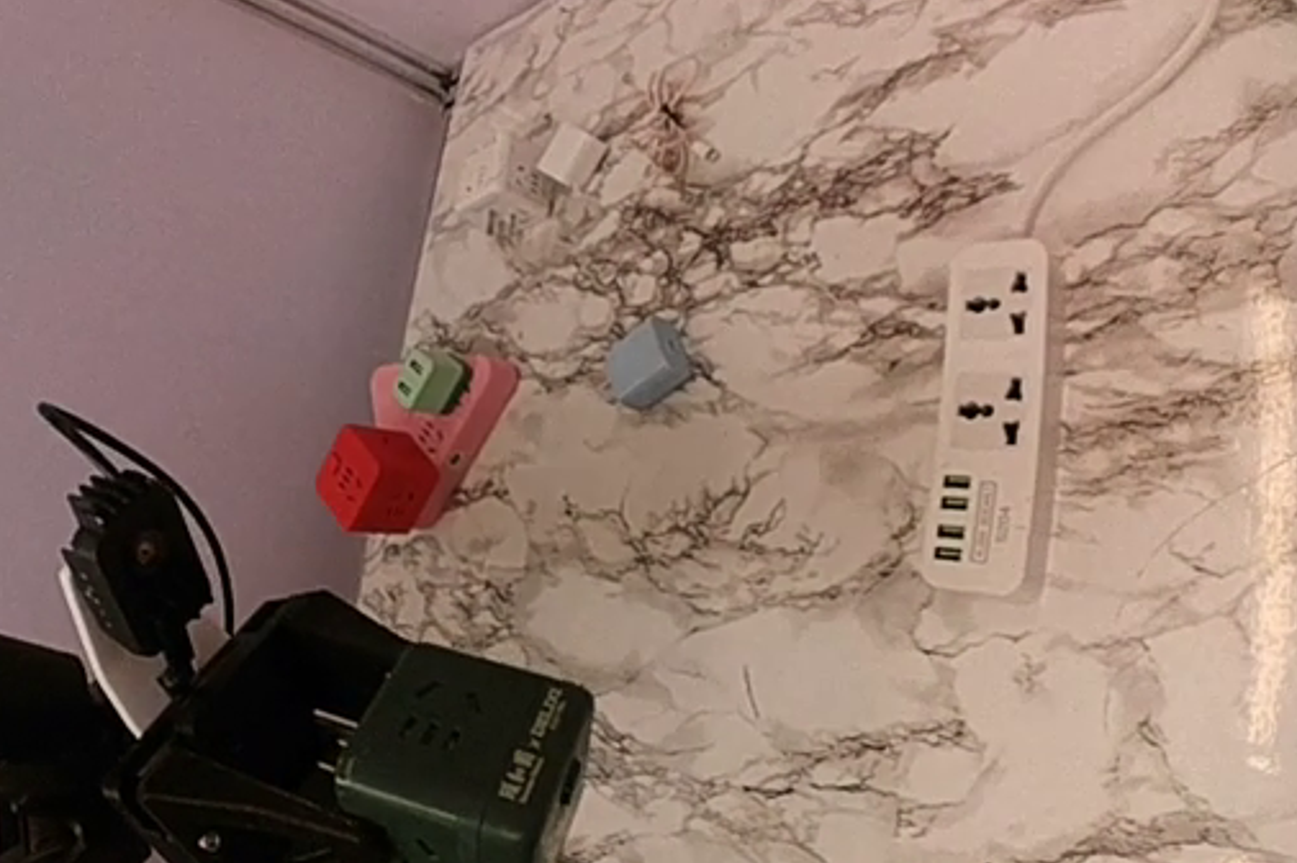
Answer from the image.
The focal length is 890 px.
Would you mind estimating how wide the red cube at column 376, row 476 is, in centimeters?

7.7 cm.

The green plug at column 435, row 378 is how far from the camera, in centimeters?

61.1 cm.

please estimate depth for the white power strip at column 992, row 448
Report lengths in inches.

13.5 in.

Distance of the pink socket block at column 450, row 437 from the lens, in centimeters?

64.6 cm.

